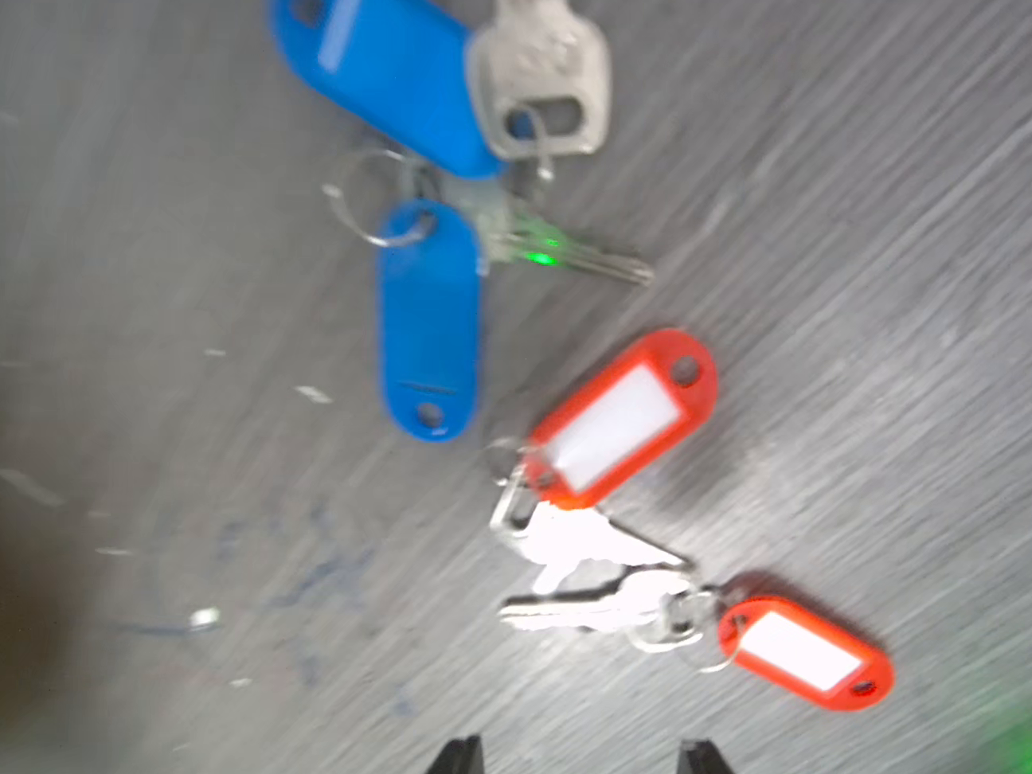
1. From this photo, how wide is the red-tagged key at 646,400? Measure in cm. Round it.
Close to 2 cm.
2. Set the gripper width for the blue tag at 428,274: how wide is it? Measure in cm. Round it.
Around 2 cm, I'd say.
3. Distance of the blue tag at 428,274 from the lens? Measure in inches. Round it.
About 4 in from the camera.
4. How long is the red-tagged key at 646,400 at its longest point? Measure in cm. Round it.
About 5 cm.
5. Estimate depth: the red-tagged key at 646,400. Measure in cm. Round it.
Roughly 12 cm from the viewpoint.
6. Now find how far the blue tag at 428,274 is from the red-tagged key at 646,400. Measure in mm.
That's roughly 52 mm.
